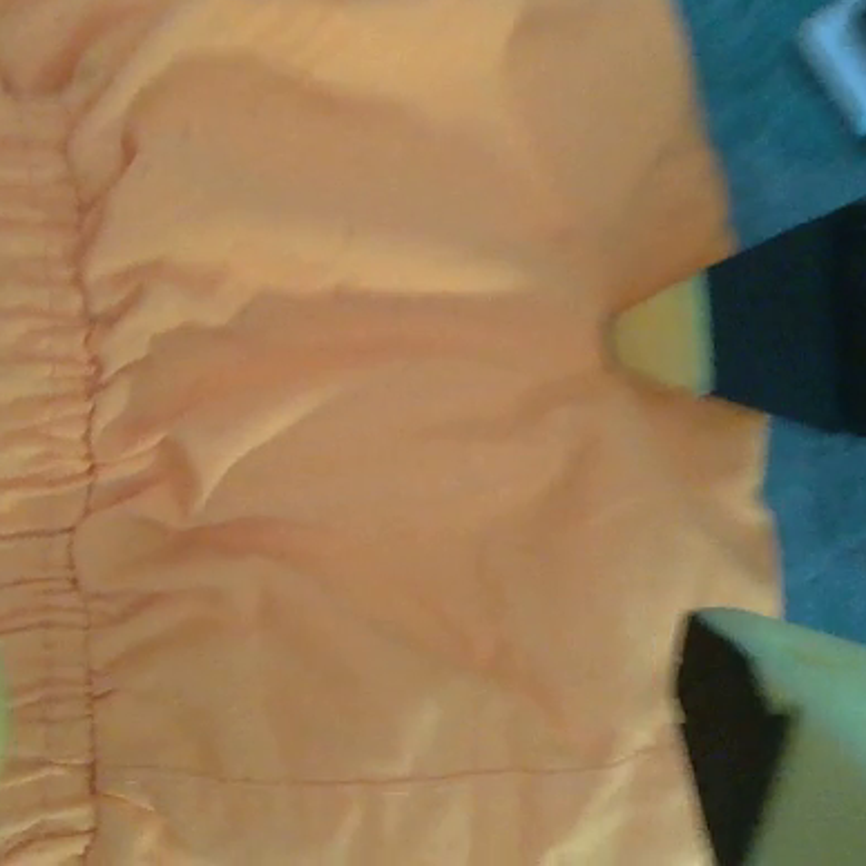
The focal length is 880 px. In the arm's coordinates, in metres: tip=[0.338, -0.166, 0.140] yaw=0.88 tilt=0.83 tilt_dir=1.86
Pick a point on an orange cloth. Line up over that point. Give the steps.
Orange cloth: pixel (237, 414)
Going straight down, the gripper lands at: (78, 593)
Offset right in the image: about 0.036 m
Offset up in the image: about 0.039 m
Image right, in the arm's axes = (cos(yaw), sin(yaw)) = (cos(0.88), sin(0.88)) = (0.637, 0.771)
Image up, in the arm's axes = (-sin(yaw), cos(yaw)) = (-0.771, 0.637)
Move = offset right * image right + offset up * image up = 0.036 * (0.637, 0.771) + 0.039 * (-0.771, 0.637) = (-0.007, 0.053) m
New position = tip + move = (0.338, -0.166) + (-0.007, 0.053) = (0.331, -0.113) m
Distance to move = sqrt((-0.007)^2 + 0.053^2) = 0.053 m
Already lined up (within 0.02 m)? 0.053 >= 0.02, so no
